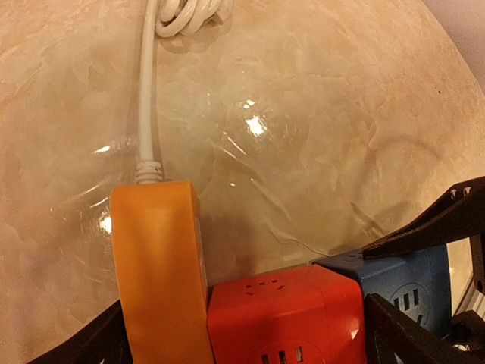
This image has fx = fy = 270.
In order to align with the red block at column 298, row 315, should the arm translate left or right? I'm going with right.
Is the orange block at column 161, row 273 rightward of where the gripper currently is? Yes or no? no
